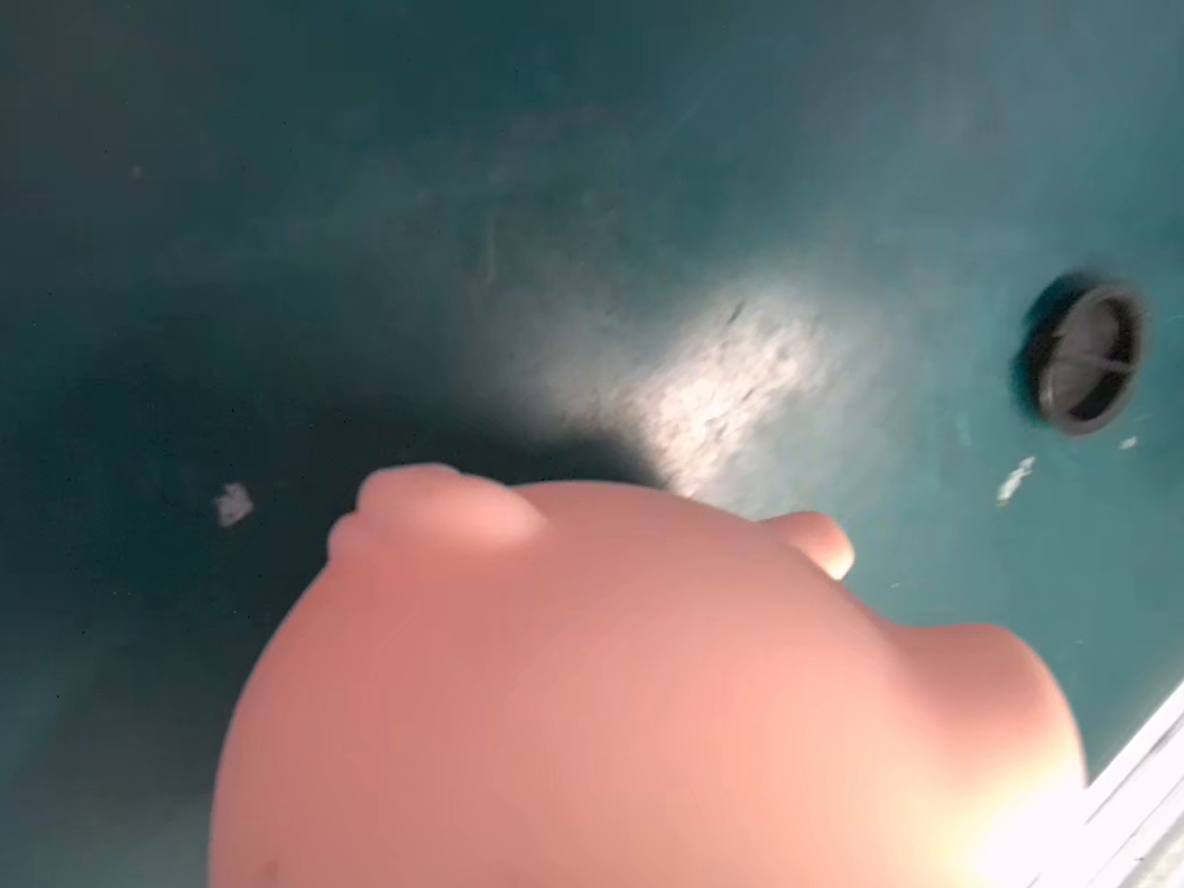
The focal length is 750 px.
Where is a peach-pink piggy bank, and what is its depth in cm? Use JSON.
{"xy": [620, 808], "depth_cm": 7.8}
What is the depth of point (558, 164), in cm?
13.0
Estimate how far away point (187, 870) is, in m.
0.146
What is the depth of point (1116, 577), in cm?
23.1
